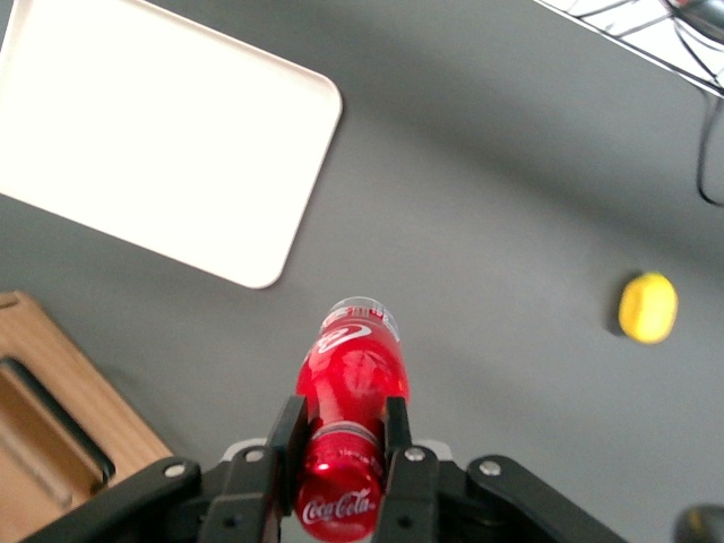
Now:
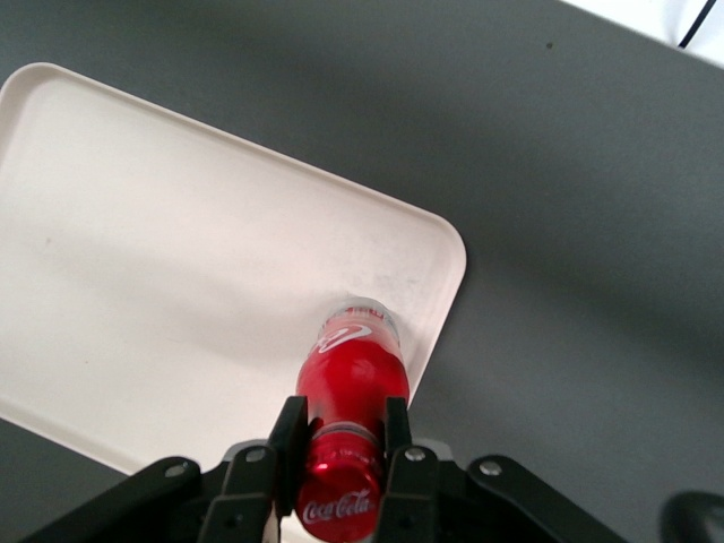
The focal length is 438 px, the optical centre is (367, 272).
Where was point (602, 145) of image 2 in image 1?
[430, 39]
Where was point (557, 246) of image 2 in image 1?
[400, 104]
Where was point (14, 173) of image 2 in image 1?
[33, 46]
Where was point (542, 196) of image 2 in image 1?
[392, 71]
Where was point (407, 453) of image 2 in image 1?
on the gripper
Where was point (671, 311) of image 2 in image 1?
[469, 147]
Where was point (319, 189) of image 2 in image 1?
[249, 64]
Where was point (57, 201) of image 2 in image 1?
[67, 68]
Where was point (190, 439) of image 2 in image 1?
[171, 228]
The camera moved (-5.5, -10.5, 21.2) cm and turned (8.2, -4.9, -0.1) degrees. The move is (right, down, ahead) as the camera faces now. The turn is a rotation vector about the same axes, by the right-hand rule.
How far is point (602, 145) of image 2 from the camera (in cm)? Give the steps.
Match in image 1: (430, 39)
Lens distortion: small
Without the rotation = (430, 39) rotated by (-8.2, 4.9, 0.1) degrees = (464, 111)
Shift in x = 464 - 602 = -138 px
Pixels from centre = 464 - 367 = 97 px
Depth = (focal length · move right - pixels from centre · move ahead) / shift = (438 · (-5.5) - 97 · 21.2) / (-138) = (-2409 - 2056.4) / (-138) = -4465.4 / (-138) = 32.4 cm
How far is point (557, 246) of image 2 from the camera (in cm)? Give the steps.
Match in image 1: (400, 104)
Lens distortion: small
Without the rotation = (400, 104) rotated by (-8.2, 4.9, 0.1) degrees = (436, 171)
Shift in x = 436 - 557 = -121 px
Pixels from centre = 436 - 367 = 69 px
Depth = (focal length · move right - pixels from centre · move ahead) / shift = (438 · (-5.5) - 69 · 21.2) / (-121) = (-2409 - 1462.8) / (-121) = -3871.8 / (-121) = 32.0 cm
